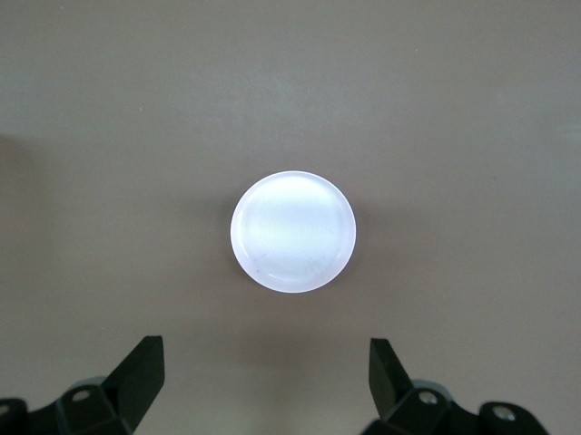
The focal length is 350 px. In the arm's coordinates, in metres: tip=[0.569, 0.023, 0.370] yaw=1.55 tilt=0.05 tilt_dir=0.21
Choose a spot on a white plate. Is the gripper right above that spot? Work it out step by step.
White plate: pixel (293, 219)
Spot straight below the gripper: (280, 218)
Offset right in the image ~ 0.020 m
Offset up in the image ~ -0.002 m
Image right, in the arm's axes = (cos(yaw), sin(yaw)) = (cos(1.55), sin(1.55)) = (0.021, 1.000)
Image up, in the arm's axes = (-sin(yaw), cos(yaw)) = (-1.000, 0.021)
Move = offset right * image right + offset up * image up = 0.020 * (0.021, 1.000) + (-0.002) * (-1.000, 0.021) = (0.002, 0.020) m
New position = tip + move = (0.569, 0.023) + (0.002, 0.020) = (0.571, 0.043) m
Distance to move = sqrt(0.002**2 + 0.020**2) = 0.02010 m
Lined up (within 0.02 m)? 0.02010 >= 0.02, so no
